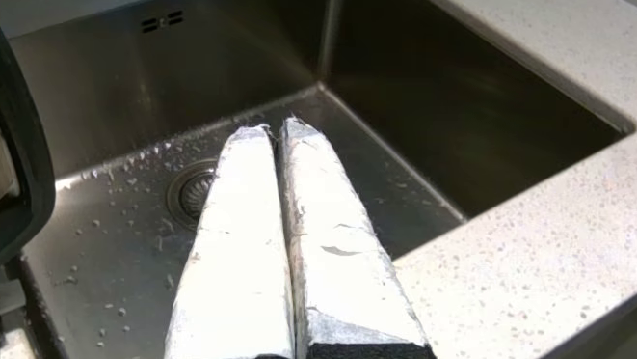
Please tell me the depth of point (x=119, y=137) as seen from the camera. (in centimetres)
73.0
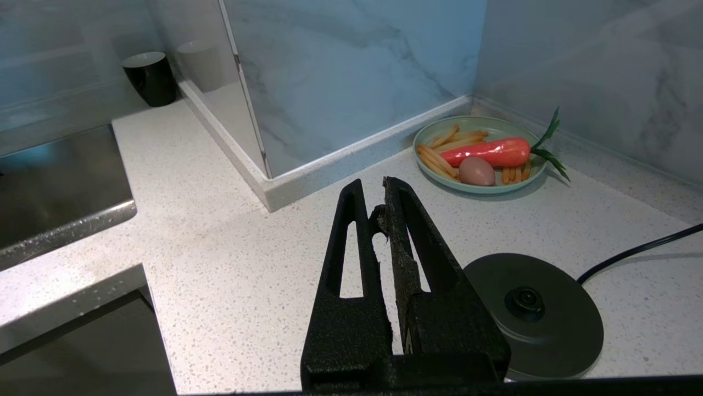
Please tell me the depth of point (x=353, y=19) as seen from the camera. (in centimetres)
44.1
